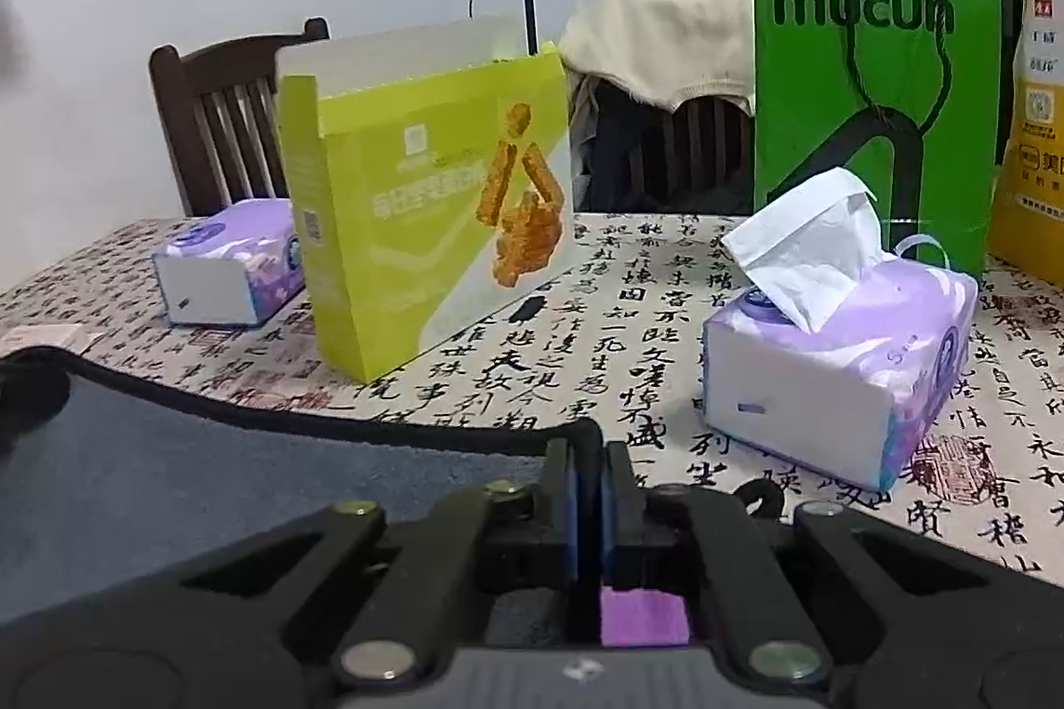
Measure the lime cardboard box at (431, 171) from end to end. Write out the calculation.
True size ≈ 19.7 cm
Endpoints: (410, 29), (456, 331)
Size in the image = sqrt((456 - 410)^2 + (331 - 29)^2) = 305 px
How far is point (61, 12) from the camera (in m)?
0.641
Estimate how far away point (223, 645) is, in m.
0.052
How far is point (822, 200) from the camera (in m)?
0.307
